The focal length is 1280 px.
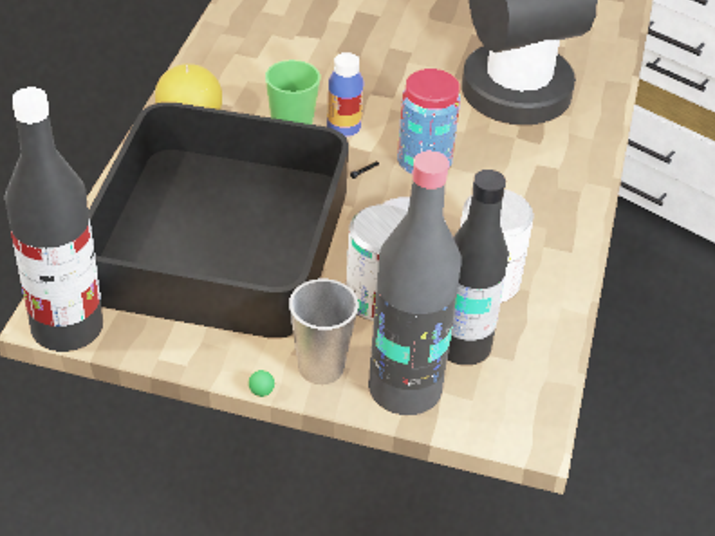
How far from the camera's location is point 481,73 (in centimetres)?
163.6

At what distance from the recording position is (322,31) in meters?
1.745

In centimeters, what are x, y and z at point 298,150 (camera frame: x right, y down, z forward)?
(-7.0, -13.9, 151.3)

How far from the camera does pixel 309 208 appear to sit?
1.488 meters

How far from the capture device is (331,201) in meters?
1.398

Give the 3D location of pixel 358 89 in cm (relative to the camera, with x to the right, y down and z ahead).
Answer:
(0.1, -21.6, 154.4)

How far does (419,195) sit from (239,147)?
47.0 centimetres

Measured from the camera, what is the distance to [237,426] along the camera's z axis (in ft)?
7.351

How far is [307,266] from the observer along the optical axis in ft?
4.350

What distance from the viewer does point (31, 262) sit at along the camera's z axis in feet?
4.039

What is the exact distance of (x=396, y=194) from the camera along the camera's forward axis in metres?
1.517

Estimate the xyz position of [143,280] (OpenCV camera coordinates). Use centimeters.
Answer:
(-22.2, 1.3, 132.3)

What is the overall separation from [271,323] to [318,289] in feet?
0.260

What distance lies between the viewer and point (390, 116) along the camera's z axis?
1621 millimetres
